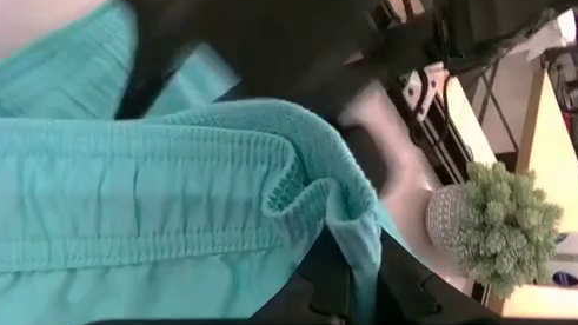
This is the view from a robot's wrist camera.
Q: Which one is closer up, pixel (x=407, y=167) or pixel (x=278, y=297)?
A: pixel (x=278, y=297)
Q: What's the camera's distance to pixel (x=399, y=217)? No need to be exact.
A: 0.47 metres
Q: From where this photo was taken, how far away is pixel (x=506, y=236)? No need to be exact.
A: 0.39 metres
